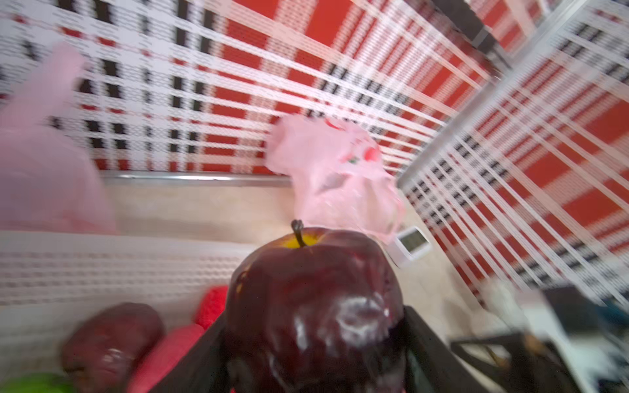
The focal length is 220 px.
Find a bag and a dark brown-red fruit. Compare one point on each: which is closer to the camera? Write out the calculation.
Bag: pixel (328, 154), depth ≈ 39.7 cm
Dark brown-red fruit: pixel (110, 343), depth ≈ 21.3 cm
Comparison: 21.3 < 39.7
Closer: dark brown-red fruit
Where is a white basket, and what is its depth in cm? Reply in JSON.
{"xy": [66, 276], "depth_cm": 25.1}
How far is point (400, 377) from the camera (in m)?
0.061
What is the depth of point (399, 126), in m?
0.643
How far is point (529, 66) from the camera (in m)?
0.561
